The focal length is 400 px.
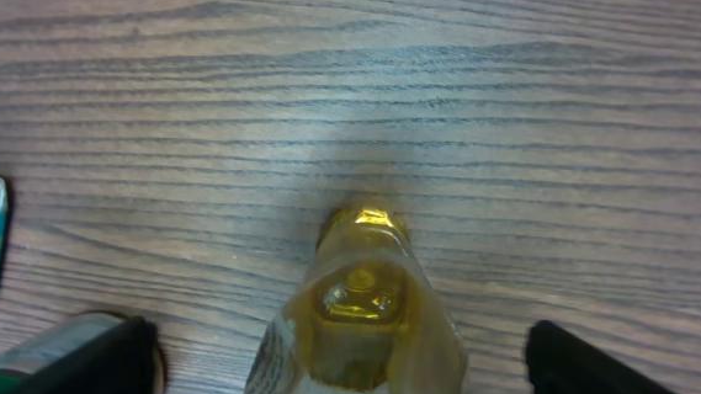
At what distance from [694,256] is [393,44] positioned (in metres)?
0.178

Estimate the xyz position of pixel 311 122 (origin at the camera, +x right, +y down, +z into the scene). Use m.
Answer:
(-0.019, -0.036, 0.193)

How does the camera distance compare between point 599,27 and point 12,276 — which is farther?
point 12,276

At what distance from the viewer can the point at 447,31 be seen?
187mm

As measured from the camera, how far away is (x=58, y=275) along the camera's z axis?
205 millimetres

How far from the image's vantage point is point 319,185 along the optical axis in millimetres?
196

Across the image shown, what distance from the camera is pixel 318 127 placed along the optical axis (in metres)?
0.193

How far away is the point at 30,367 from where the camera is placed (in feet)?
0.494

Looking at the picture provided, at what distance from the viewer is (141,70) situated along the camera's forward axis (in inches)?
7.65

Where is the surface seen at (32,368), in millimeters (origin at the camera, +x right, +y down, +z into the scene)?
(-120, 65, 150)

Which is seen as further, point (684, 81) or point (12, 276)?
point (12, 276)

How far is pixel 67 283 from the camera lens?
0.206 metres

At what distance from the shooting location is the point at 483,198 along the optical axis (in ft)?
0.635

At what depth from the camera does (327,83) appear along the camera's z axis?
0.628ft

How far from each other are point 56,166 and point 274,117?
0.114 meters

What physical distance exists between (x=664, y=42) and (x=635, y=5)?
22 millimetres

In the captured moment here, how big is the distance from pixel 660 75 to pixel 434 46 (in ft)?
0.353

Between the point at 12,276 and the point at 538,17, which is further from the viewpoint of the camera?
the point at 12,276

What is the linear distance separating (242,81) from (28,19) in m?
0.110

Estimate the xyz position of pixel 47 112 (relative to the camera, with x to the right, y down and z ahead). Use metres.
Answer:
(-0.152, -0.042, 0.198)
